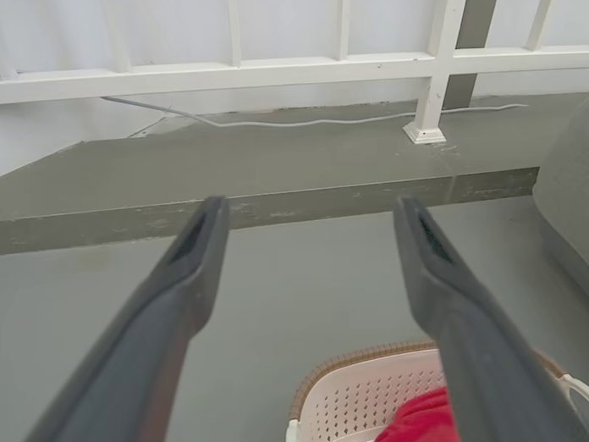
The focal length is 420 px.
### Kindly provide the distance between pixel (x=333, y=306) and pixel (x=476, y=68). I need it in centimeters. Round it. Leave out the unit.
54

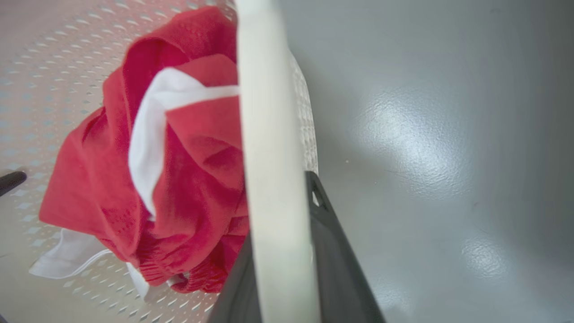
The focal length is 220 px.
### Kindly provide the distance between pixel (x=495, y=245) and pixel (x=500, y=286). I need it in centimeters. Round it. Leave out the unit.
4

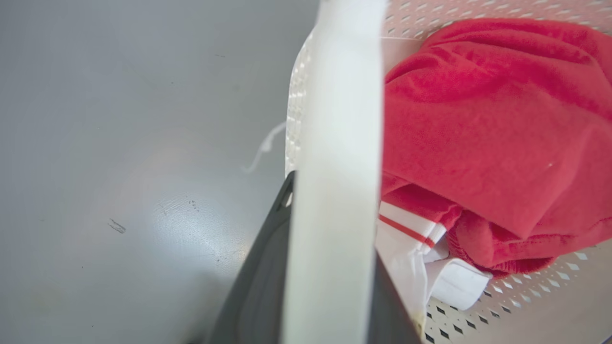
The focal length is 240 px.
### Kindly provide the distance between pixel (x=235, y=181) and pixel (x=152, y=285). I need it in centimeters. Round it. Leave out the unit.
11

